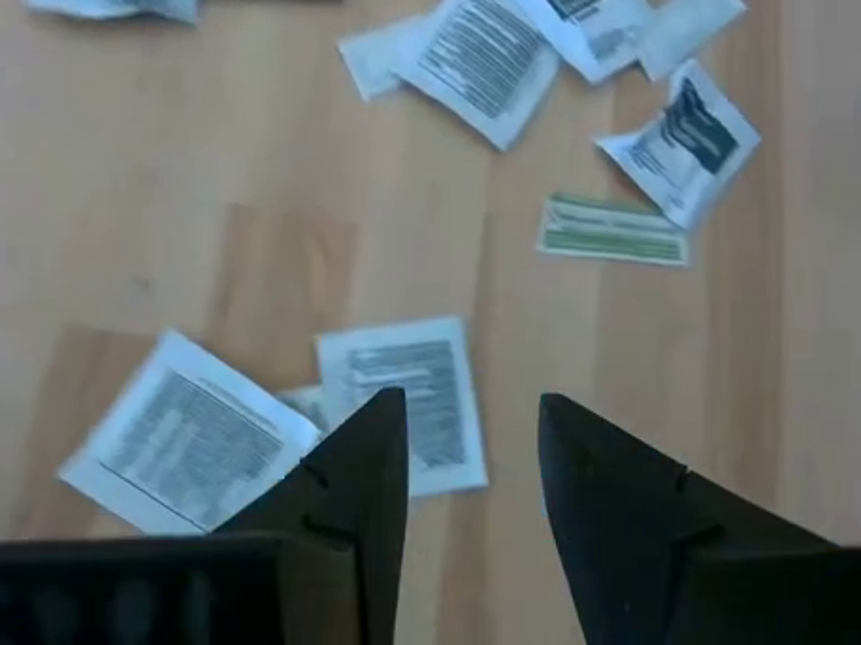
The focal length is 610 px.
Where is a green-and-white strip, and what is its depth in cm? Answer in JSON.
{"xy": [594, 229], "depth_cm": 22.5}
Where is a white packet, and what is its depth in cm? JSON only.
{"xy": [681, 157], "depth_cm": 23.5}
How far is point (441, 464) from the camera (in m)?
0.202
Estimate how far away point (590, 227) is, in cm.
22.5
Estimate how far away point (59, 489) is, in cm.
17.9
